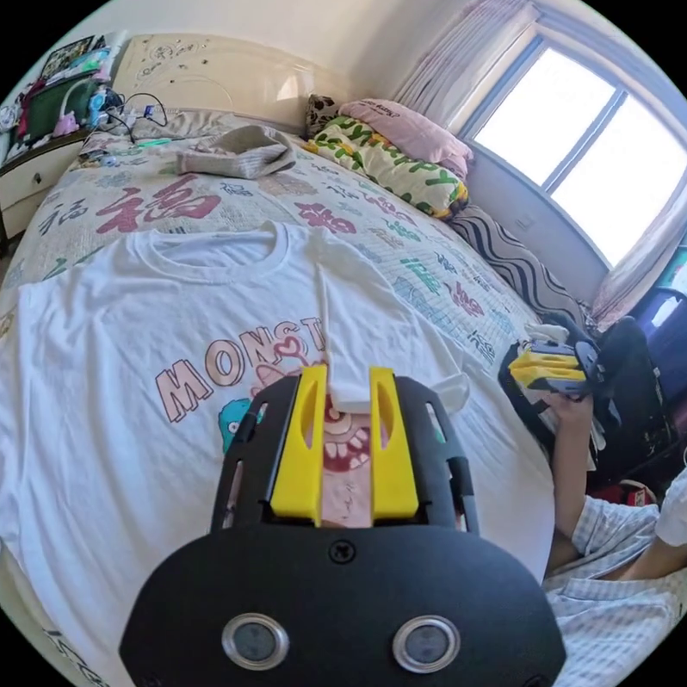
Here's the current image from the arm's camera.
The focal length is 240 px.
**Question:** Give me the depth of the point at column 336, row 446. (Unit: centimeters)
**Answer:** Around 20.2 centimeters.

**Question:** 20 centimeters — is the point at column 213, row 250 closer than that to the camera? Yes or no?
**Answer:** No

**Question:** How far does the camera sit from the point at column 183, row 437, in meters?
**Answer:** Maybe 0.153 meters.

